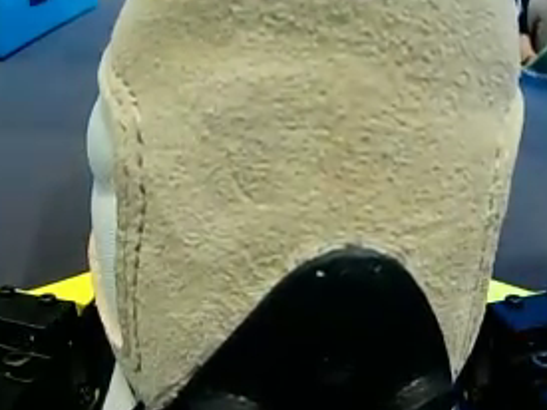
Where along the depth axis is point (54, 303), counting from the camera? -> approximately 7.8 cm
how far is point (26, 78) from point (4, 22) in real life -> approximately 10.1 cm
Depth of point (24, 92) from the viewer? -> approximately 28.4 cm
Determine whether point (26, 78) is positioned farther from the camera than point (392, 16). -> yes
What's the distance to point (78, 178) from the camera position? -> approximately 19.7 cm
Is point (237, 239) farther from the camera than point (4, 22), or is it the other way around? -> point (4, 22)
Tell me how far it is between point (392, 16) and point (24, 92). -> approximately 32.1 cm
